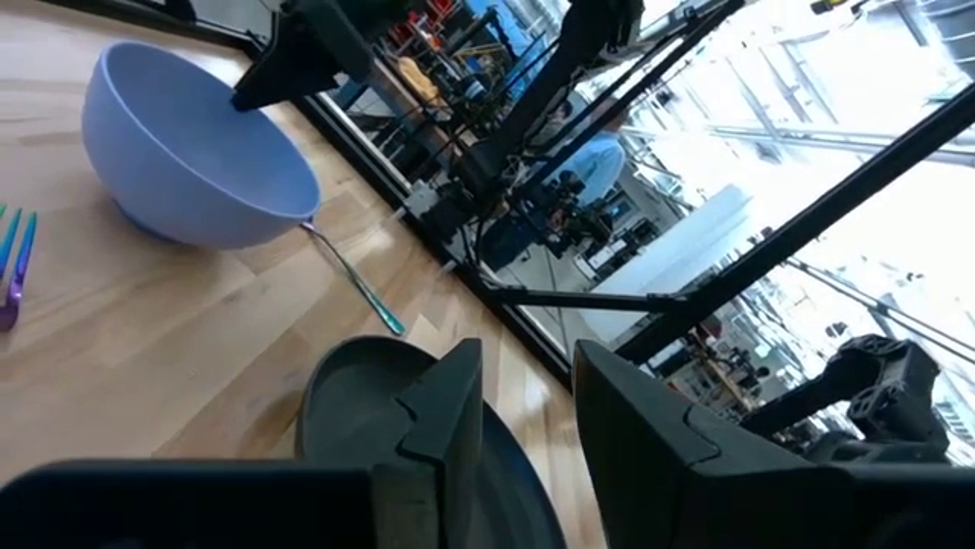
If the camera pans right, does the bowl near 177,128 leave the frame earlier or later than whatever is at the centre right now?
earlier
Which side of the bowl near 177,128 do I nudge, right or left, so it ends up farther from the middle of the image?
right
